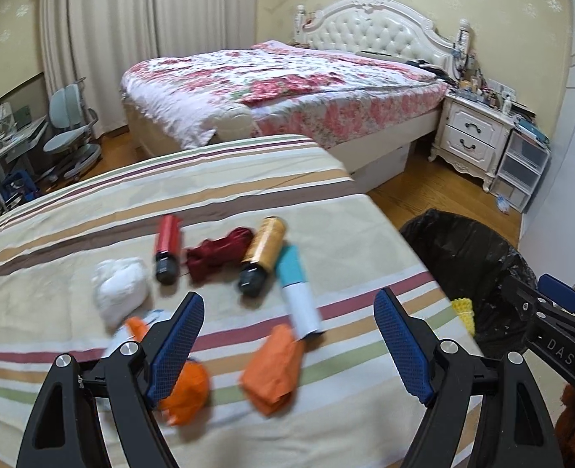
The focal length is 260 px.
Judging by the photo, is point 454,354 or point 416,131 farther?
point 416,131

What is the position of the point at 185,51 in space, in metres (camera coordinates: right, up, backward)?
(-1.101, 1.956, -2.107)

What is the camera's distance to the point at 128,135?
7.025 feet

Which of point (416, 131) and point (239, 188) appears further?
point (416, 131)

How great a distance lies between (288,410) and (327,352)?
4.7 cm

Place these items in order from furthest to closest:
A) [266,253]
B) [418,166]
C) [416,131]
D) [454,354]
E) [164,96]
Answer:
[418,166] > [416,131] > [164,96] > [266,253] > [454,354]

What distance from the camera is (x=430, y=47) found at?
143.4cm

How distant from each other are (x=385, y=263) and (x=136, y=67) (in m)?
1.995

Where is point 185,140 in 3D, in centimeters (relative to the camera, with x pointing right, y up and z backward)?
(-25.4, 23.0, -57.8)

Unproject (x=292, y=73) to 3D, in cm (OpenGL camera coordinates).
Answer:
(2.0, 58.8, -82.2)

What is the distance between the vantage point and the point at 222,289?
0.196 meters

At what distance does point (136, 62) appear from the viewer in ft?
6.030

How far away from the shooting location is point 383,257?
0.224 meters

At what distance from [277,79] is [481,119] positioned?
141.6 centimetres

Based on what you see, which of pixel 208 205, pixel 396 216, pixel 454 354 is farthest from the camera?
pixel 396 216

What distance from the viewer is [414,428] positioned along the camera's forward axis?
0.381 ft

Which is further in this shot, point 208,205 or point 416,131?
point 416,131

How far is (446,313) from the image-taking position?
179 mm

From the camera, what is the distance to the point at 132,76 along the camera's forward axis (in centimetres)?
123.6

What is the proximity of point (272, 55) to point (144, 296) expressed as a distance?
81.19 inches

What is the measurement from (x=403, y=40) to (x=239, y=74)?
1691mm

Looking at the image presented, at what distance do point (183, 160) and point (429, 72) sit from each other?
68.32 inches

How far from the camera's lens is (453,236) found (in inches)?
14.99
